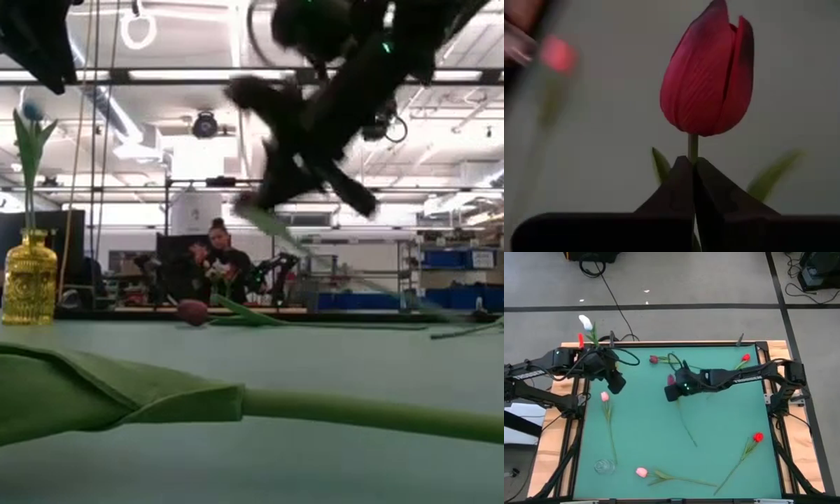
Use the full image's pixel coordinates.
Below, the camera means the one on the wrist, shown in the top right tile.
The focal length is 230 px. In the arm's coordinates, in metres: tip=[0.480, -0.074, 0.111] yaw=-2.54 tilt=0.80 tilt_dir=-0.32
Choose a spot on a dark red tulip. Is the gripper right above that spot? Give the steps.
Dark red tulip: pixel (705, 73)
Where the gripper would land: (749, 173)
Error right in the picture ≈ 0.020 m, ignoring height (the point only appears left of the landing spot because of the viewpoint)
Error up in the picture ≈ 0.031 m
Picture right, in the arm's axes = (cos(yaw), sin(yaw)) = (cos(-2.54), sin(-2.54)) = (-0.824, -0.566)
Picture up, in the arm's axes = (-sin(yaw), cos(yaw)) = (0.566, -0.824)
Move = error right × picture right + error up × picture up = 0.020 × (-0.824, -0.566) + 0.031 × (0.566, -0.824) = (0.001, -0.037) m
Goal = tip + move = (0.480, -0.074) + (0.001, -0.037) = (0.481, -0.111) m
Length of the move = √(0.001² + (-0.037)²) = 0.037 m
Lined up (within 0.02 m)? 0.037 ≥ 0.02, so no
